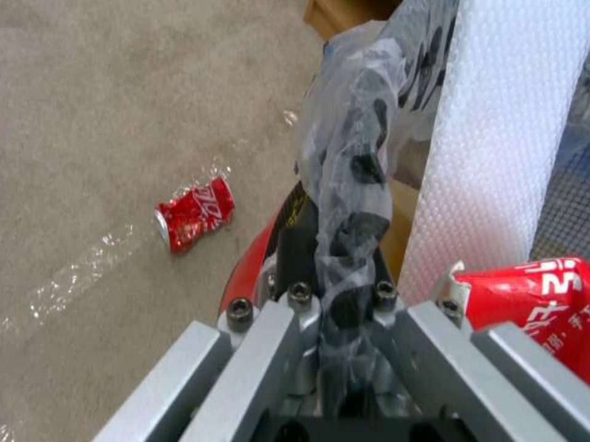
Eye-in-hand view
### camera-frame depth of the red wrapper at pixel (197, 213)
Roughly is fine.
Around 49 centimeters.

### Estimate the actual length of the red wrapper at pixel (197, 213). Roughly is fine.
Around 12 centimeters.

